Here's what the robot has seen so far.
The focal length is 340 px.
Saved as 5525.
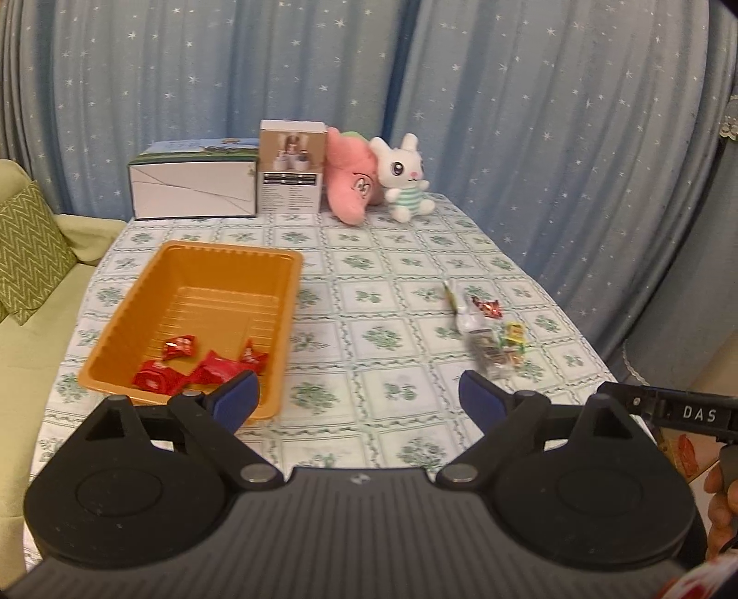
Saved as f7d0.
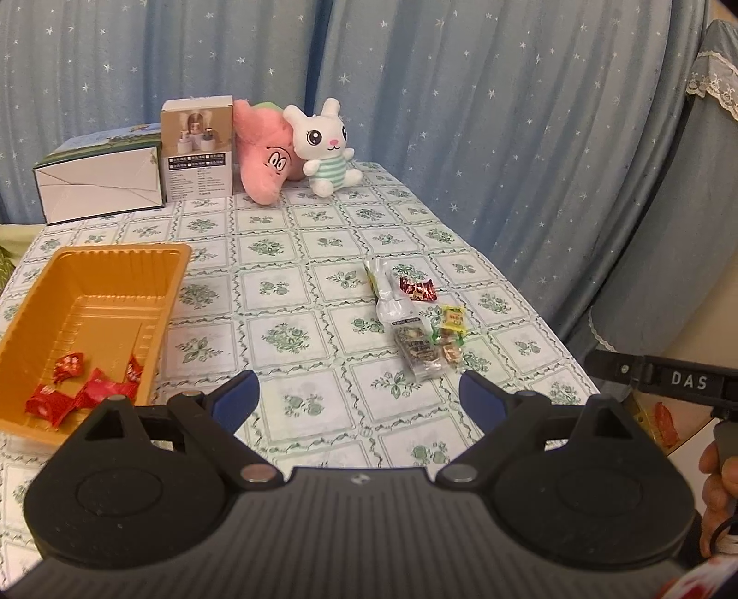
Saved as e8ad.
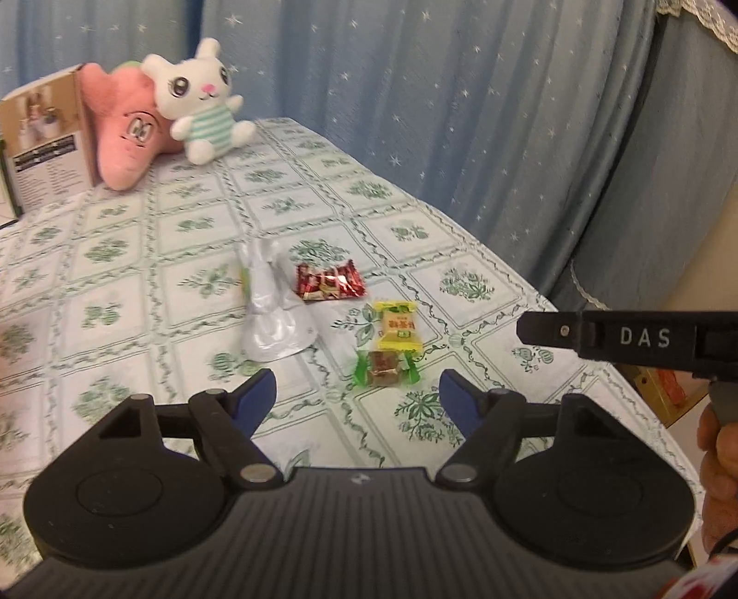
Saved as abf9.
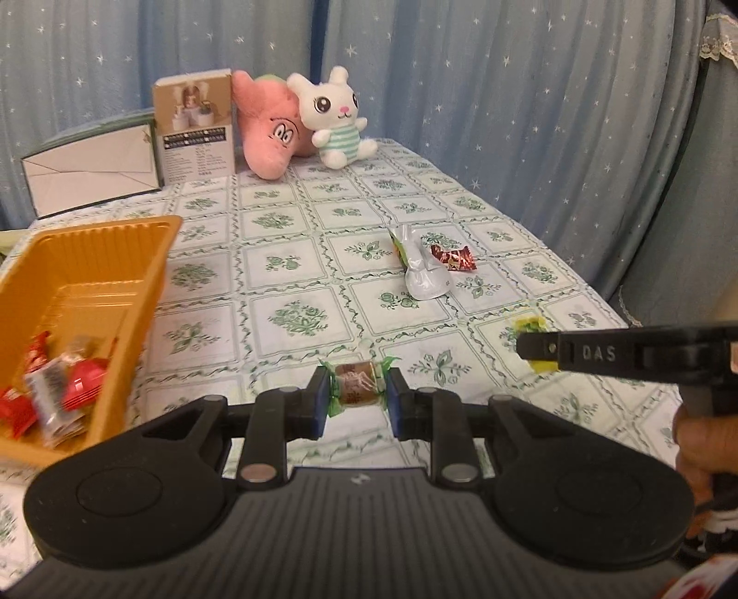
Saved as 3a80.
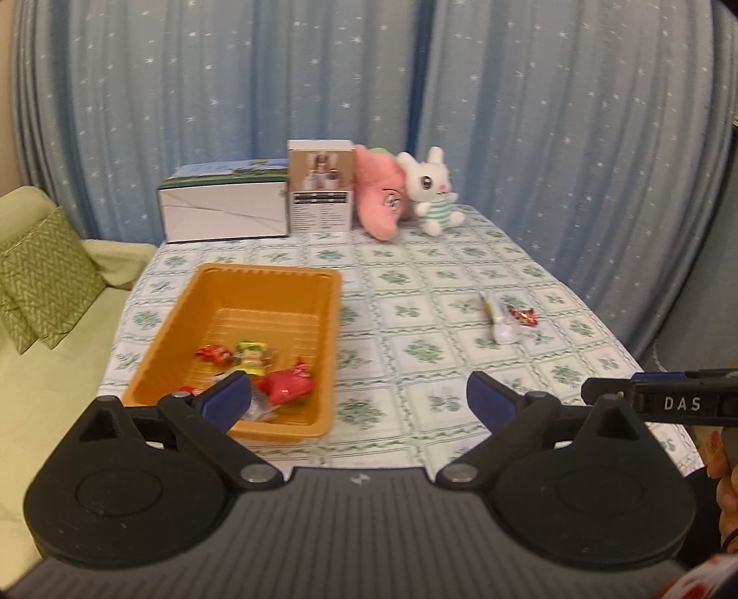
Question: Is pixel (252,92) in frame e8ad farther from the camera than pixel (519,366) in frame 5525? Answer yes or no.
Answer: Yes.

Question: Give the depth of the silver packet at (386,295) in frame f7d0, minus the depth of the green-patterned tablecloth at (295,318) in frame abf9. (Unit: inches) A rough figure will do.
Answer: 5

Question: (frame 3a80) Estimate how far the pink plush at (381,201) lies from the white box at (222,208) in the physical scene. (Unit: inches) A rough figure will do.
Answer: 13

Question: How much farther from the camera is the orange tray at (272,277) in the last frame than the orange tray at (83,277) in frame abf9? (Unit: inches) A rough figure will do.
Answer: 7

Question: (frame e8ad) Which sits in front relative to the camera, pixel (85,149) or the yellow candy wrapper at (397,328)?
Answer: yellow candy wrapper at (397,328)

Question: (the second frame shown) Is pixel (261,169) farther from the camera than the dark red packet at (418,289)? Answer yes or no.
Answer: Yes.

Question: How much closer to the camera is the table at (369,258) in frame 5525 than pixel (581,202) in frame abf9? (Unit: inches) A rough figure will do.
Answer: 14

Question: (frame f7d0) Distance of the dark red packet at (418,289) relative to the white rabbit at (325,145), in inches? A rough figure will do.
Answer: 13

